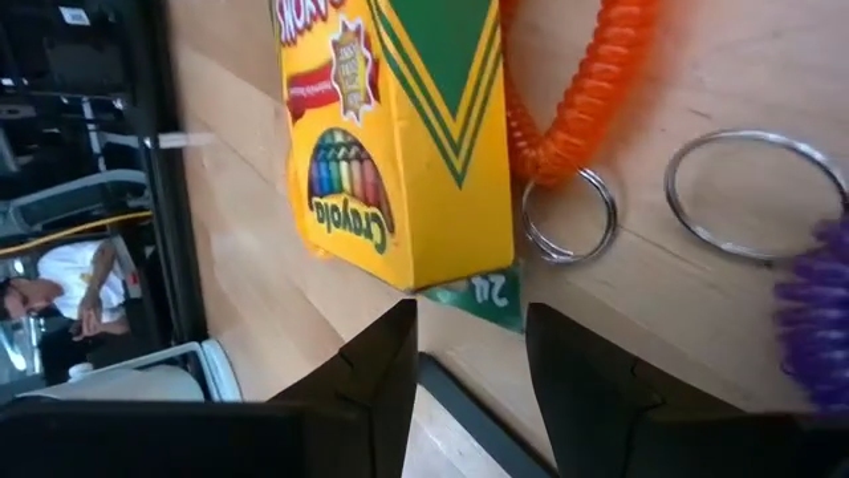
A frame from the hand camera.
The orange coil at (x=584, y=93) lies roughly 0.059 meters from the fingertips.
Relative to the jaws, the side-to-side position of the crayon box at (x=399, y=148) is 0.016 meters left.
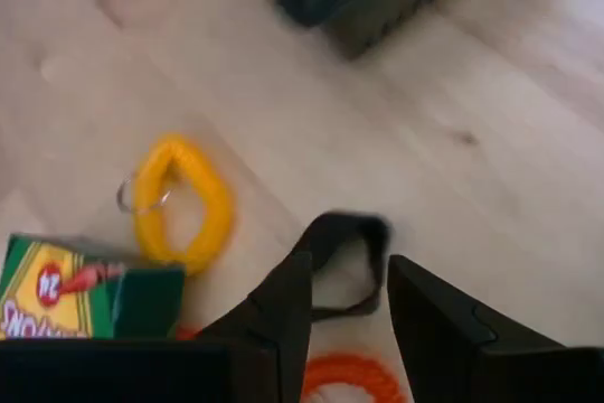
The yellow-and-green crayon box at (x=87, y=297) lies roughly 0.087 meters from the fingertips.
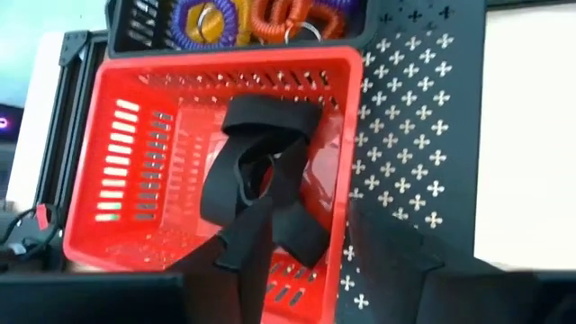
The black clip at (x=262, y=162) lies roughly 0.065 meters from the fingertips.
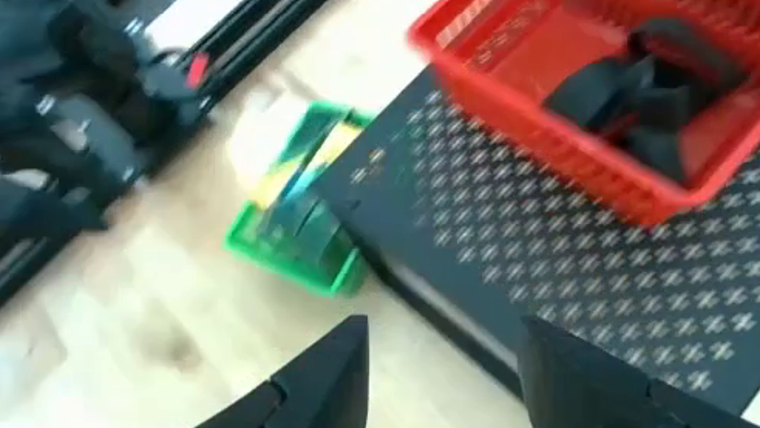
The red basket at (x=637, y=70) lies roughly 0.184 meters from the fingertips.
